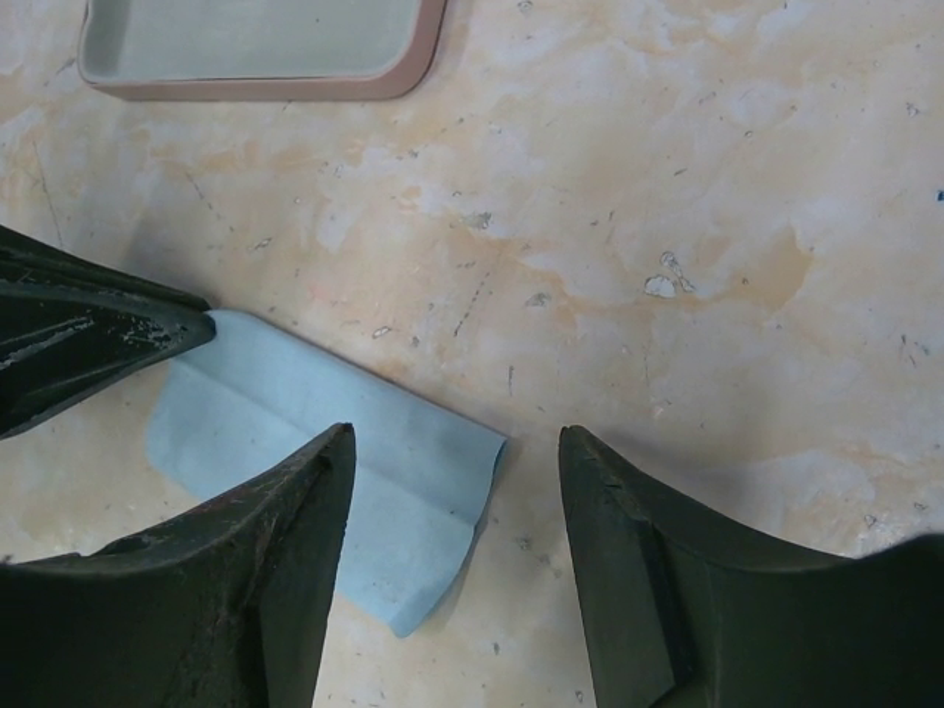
gripper axis vs the light blue cloth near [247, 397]: inside 0.049 meters? Return a boolean.
false

How far forward must the end effector still travel before its fingertips draw level with the light blue cloth?
0.041 meters

